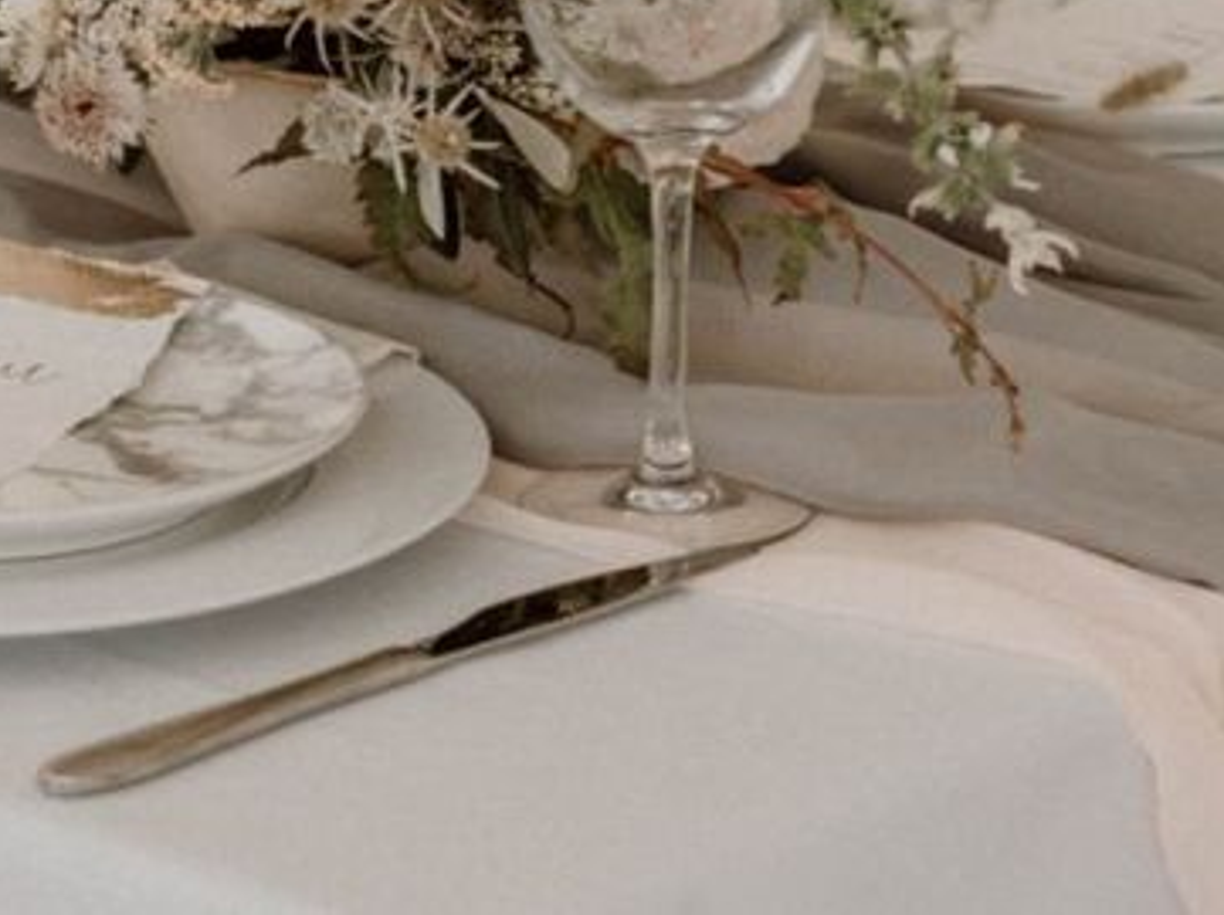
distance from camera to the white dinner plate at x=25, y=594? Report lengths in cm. 177.3 centimetres
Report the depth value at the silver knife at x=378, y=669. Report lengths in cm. 175.0 centimetres
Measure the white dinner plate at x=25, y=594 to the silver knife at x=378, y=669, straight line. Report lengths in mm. 92 millimetres
